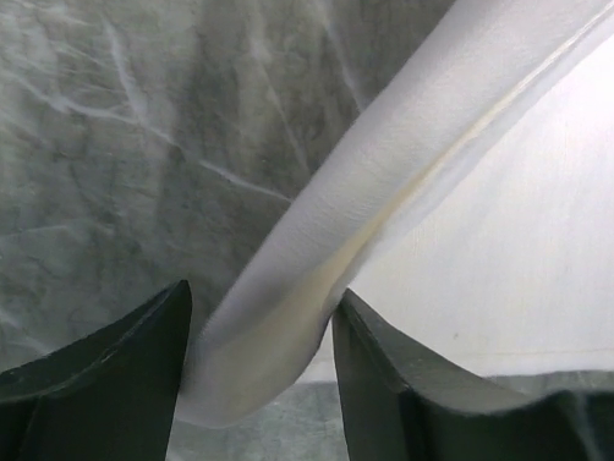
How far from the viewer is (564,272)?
0.730 feet

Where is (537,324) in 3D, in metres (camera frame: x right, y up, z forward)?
(0.104, -0.042, 0.219)

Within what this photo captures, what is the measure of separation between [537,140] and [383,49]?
79 millimetres

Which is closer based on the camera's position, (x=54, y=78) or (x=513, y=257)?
(x=54, y=78)

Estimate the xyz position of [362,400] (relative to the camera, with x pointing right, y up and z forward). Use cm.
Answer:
(1.2, -3.5, 9.9)

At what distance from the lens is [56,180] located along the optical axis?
137 millimetres

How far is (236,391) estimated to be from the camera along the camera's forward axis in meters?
0.136

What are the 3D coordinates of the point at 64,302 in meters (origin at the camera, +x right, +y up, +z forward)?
(-0.074, -0.022, 0.141)

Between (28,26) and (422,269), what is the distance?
15.5 cm

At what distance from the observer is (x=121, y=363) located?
8.6cm

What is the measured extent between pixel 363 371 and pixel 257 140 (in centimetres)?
9.0

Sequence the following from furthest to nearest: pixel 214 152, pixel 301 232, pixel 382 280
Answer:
pixel 382 280
pixel 214 152
pixel 301 232

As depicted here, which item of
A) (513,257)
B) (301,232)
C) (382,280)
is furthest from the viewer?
(513,257)

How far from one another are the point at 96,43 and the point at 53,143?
0.032 meters

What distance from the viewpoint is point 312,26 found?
16.4 centimetres

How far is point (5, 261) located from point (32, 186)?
2.3 centimetres

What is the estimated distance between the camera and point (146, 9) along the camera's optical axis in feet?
0.466

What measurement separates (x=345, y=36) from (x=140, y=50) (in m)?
0.070

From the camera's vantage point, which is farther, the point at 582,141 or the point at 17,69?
the point at 582,141

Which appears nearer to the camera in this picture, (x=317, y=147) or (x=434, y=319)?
(x=317, y=147)

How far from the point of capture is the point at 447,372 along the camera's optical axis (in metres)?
0.084

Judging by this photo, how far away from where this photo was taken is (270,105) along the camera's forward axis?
16.1 cm

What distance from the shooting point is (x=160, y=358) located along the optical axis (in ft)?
0.369
